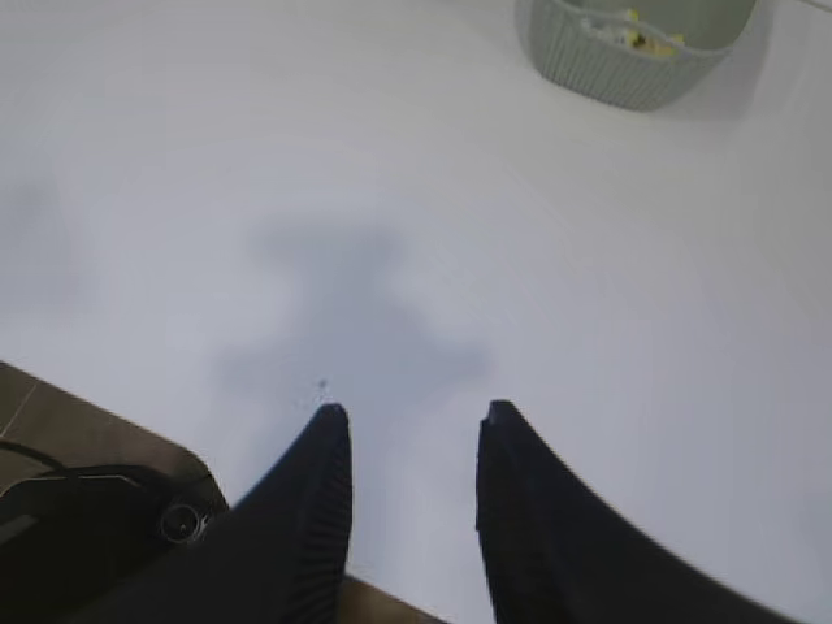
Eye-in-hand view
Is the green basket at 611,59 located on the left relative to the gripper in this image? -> no
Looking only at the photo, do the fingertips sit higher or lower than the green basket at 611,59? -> lower
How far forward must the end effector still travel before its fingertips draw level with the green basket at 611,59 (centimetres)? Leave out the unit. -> 38.4
